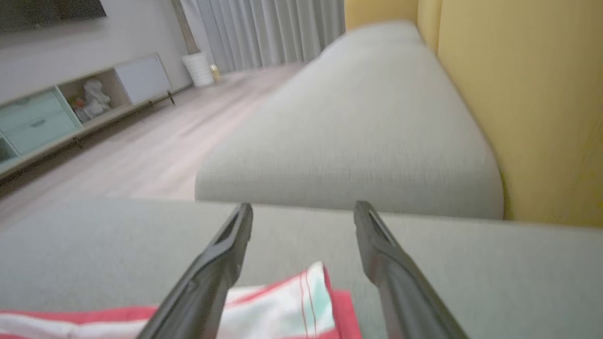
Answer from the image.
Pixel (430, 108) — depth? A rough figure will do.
about 51 cm

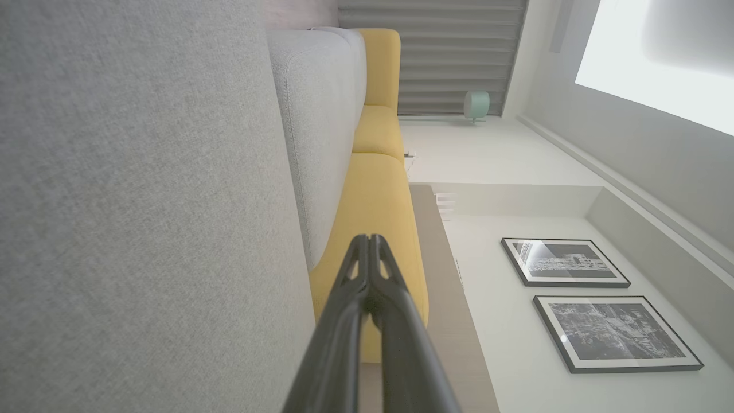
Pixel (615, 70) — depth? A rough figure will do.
about 224 cm

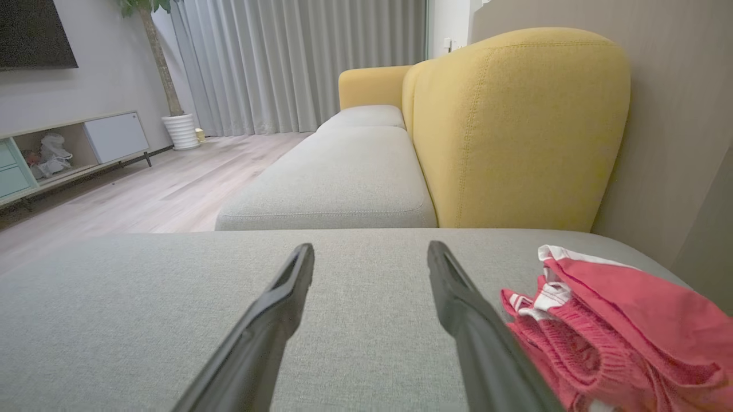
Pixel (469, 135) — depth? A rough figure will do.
about 53 cm

